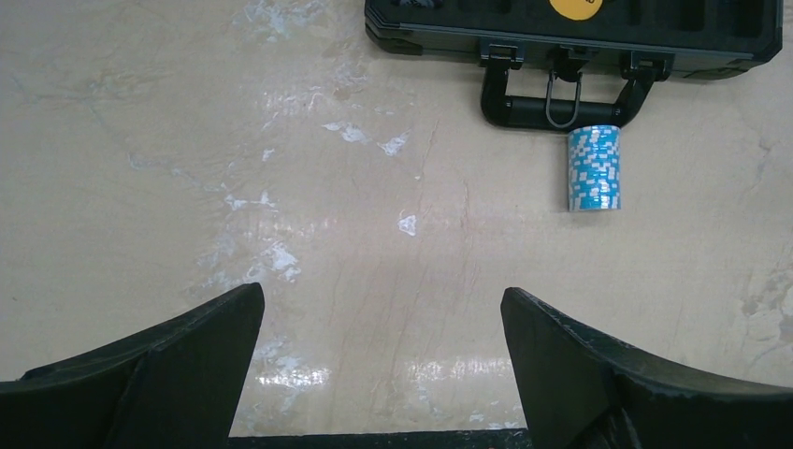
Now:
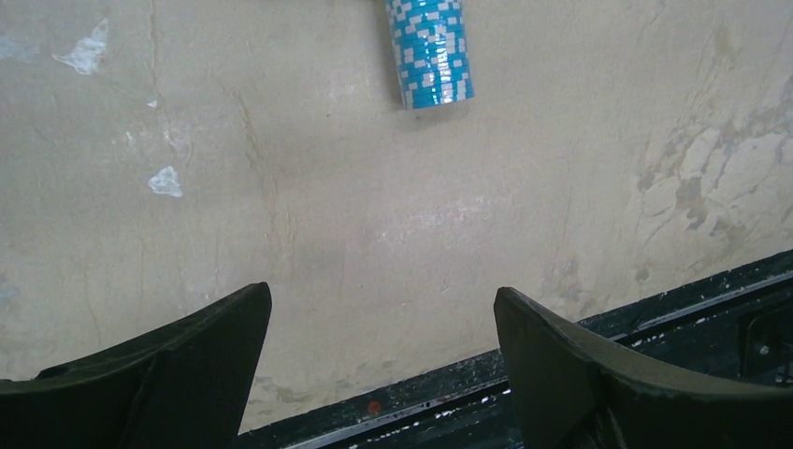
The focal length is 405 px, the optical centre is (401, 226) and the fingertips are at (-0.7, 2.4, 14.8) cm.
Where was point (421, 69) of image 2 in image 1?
[590, 185]
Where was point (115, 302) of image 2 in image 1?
[349, 295]
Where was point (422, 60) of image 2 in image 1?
[592, 180]
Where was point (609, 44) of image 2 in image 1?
[716, 197]
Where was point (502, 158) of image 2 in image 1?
[630, 261]
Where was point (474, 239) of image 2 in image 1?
[601, 318]
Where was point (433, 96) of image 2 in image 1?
[595, 203]
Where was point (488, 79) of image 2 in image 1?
[626, 204]
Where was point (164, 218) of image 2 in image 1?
[399, 247]
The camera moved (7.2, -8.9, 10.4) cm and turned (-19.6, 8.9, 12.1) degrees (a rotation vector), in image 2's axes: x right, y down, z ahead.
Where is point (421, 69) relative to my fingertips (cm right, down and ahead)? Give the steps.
In image 1: (590, 185)
Lens distortion: small
Corrected for the turn = (590, 185) rotated by (19.6, -8.9, -12.1) degrees = (506, 6)
Shift in x = 506 − 421 = 85 px
Pixels from centre = 506 − 401 = 105 px
Depth = (focal length × move right − pixels from centre × move ahead) / shift = (405 × 7.2 − 105 × 10.4) / 85 = (2916 − 1092) / 85 = 1824 / 85 = 21.5 cm
Right of the camera = (x − centre x) × depth / focal length = (421 − 401) × 21.5 / 405 = 1.1 cm
Down from the camera = (y − centre y) × depth / focal length = (69 − 226) × 21.5 / 405 = -8.3 cm
From the fingertips = (right, down, depth) − fingertips = (1.1, -8.3, 21.5) − (-0.7, 2.4, 14.8) = (1.8, -10.7, 6.7) cm
Would closing now pinch that exact spot? no
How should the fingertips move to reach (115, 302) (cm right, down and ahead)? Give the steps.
In image 1: (349, 295)
Lens distortion: small
Corrected for the turn = (349, 295) rotated by (19.6, -8.9, -12.1) degrees = (285, 172)
Shift in x = 285 − 115 = 170 px
Pixels from centre = 285 − 401 = -116 px
Depth = (focal length × move right − pixels from centre × move ahead) / shift = (405 × 7.2 − (-116) × 10.4) / 170 = (2916 − (-1206.4)) / 170 = 4122.4 / 170 = 24.2 cm
Right of the camera ≈ -17.3 cm
Down from the camera ≈ 4.6 cm
From the fingertips = (right, down, depth) − fingertips = (-17.3, 4.6, 24.2) − (-0.7, 2.4, 14.8) = (-16.6, 2.2, 9.4) cm
Would closing now pinch that exact spot? no
